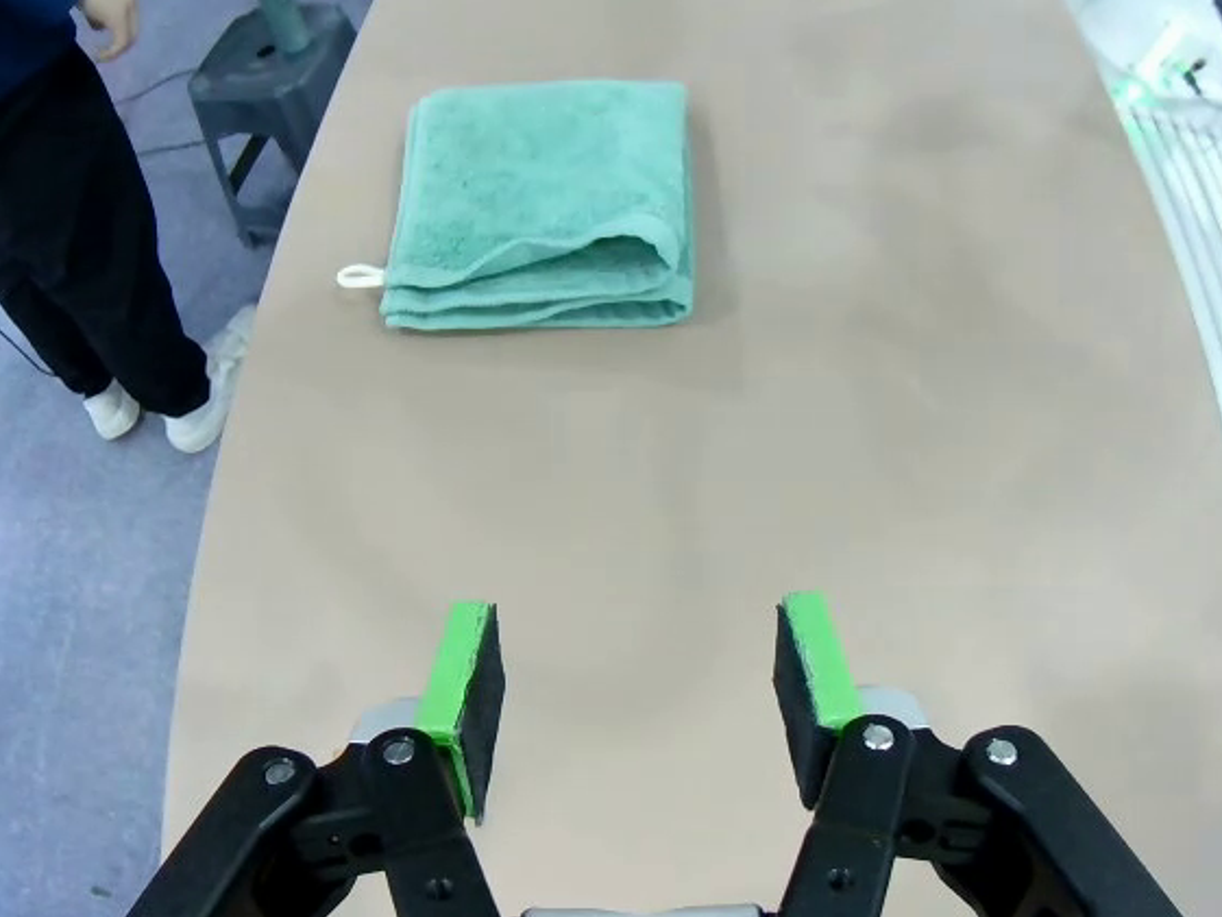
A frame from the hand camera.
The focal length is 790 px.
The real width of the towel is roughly 0.171 m.
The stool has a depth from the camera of 1.160 m.
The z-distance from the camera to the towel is 0.439 m.
